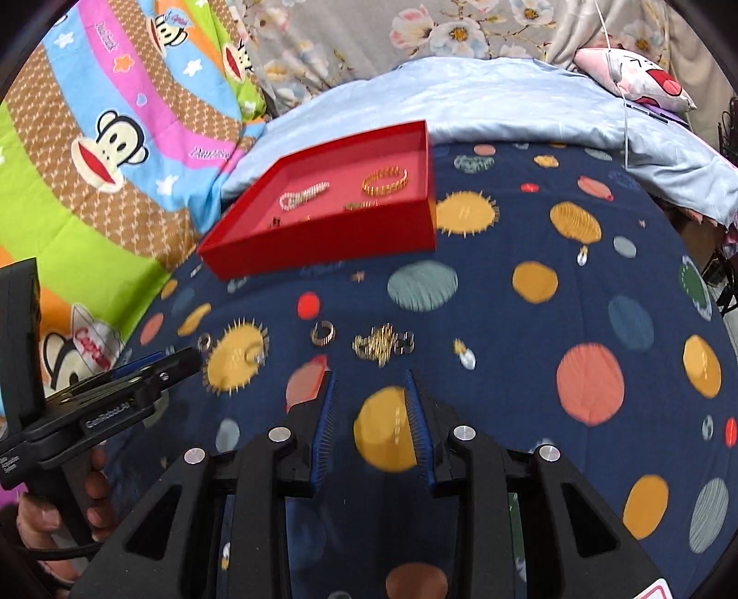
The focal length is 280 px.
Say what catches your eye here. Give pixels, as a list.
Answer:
- pearl bracelet [305,196]

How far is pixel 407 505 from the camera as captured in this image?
0.116 metres

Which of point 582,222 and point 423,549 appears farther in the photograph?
point 582,222

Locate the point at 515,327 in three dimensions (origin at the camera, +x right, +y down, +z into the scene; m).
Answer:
(0.089, 0.011, 0.160)

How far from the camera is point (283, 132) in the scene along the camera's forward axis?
2.078 feet

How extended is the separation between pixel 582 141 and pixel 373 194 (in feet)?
1.095

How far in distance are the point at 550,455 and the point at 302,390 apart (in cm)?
15.1

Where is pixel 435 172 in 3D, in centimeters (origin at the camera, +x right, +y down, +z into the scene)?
(7.8, -16.5, 30.9)

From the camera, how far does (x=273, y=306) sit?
0.237 metres

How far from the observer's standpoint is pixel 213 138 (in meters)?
0.551

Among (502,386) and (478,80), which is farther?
(478,80)

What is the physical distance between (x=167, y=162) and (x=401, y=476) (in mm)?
728

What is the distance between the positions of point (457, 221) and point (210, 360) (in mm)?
252

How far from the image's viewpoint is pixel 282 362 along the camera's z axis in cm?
19.9

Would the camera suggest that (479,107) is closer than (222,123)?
Yes

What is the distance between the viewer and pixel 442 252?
0.218 meters

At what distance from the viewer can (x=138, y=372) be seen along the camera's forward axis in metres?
0.116

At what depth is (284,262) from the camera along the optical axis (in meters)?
0.257
